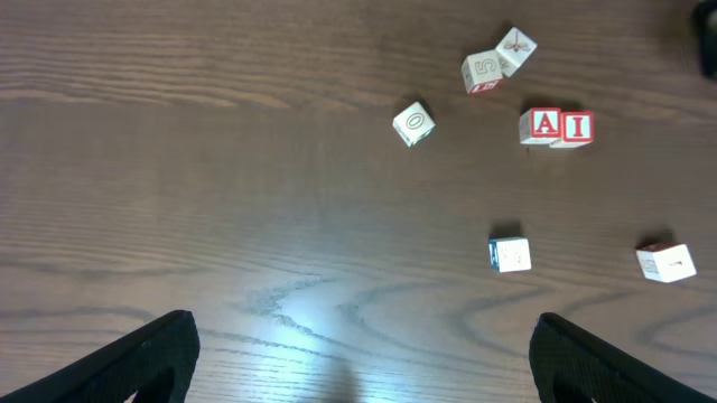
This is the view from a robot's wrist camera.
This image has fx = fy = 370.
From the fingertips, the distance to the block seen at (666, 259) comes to 38.6 cm.
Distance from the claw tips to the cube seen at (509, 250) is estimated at 29.5 cm.
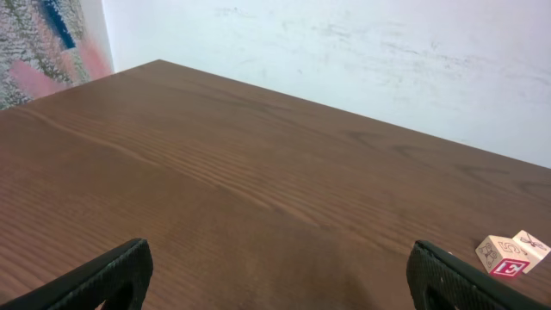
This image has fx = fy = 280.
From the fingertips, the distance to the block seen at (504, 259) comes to 31.7 cm.
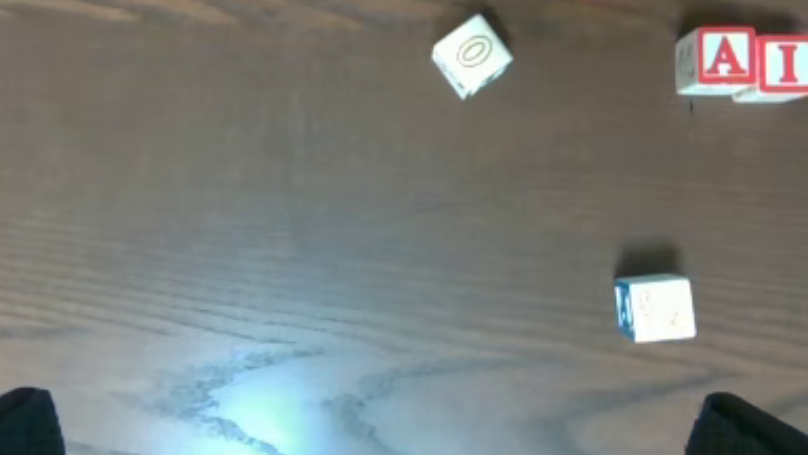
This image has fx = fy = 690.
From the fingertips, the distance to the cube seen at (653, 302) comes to 29.0 cm.
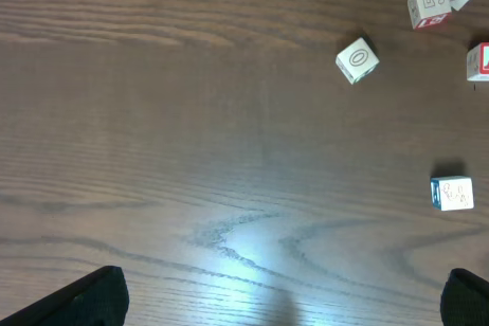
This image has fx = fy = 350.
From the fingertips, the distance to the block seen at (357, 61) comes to 28.6 cm.
